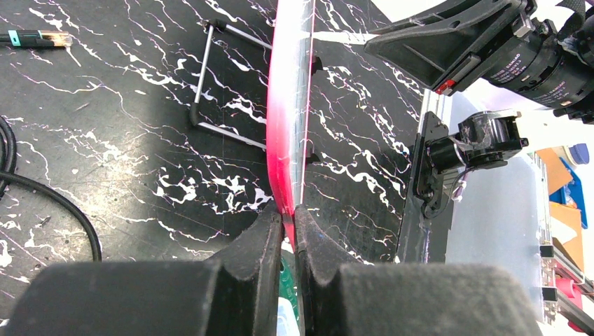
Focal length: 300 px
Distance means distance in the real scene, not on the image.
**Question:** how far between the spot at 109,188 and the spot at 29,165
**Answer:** 0.062 m.

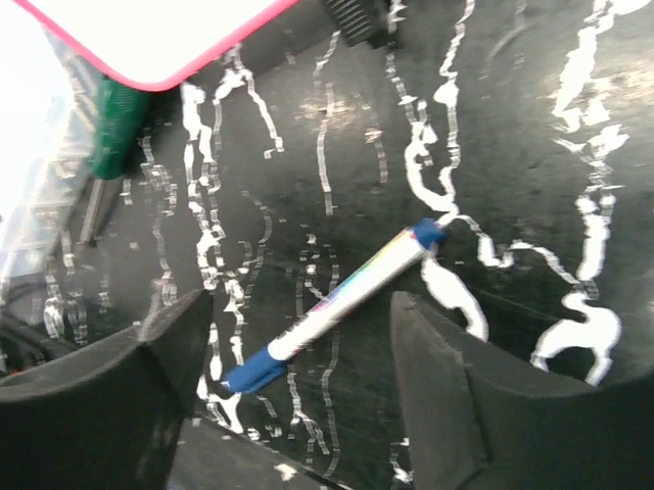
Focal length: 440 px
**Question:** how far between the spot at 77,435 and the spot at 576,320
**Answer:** 0.141 m.

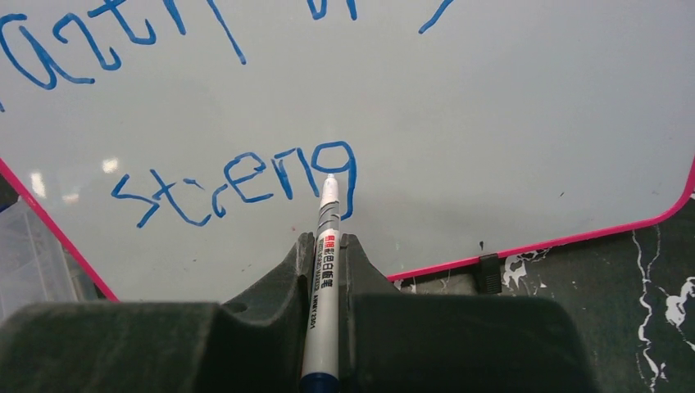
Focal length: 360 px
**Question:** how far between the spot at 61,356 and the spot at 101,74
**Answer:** 0.200 m.

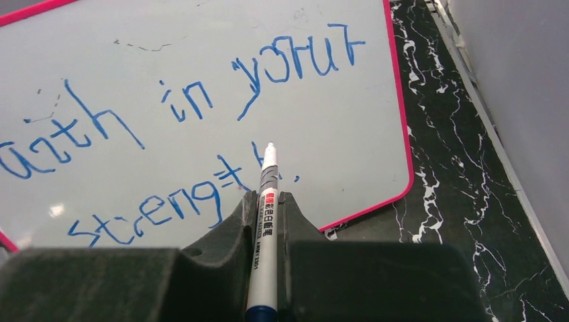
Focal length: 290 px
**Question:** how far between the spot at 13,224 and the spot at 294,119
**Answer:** 0.284 m.

